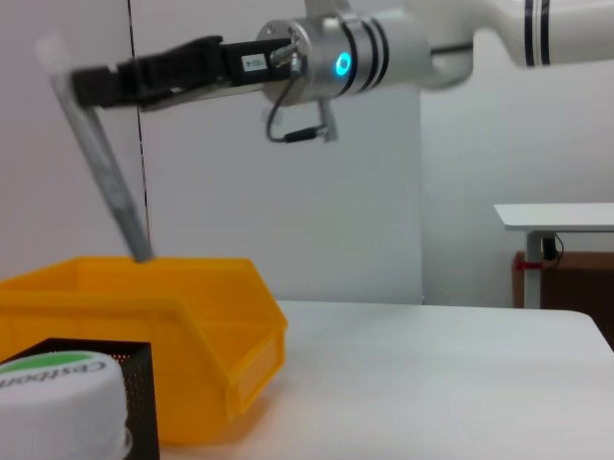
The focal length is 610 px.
Estimate depth: the point at (183, 390). Answer in millimeters.
440 millimetres.
Work out how far the point at (484, 267) is from the camera's viewpoint. Answer in millimeters.
2536 millimetres.
How much distance separates the camera from the point at (581, 88)? Answer in millimeters.
2360 millimetres.
Compare the depth of the point at (329, 429) and the point at (346, 269); which is closer to the camera?
The point at (329, 429).
For this image, determine the depth of the point at (54, 301). Answer in millimeters.
454 millimetres.
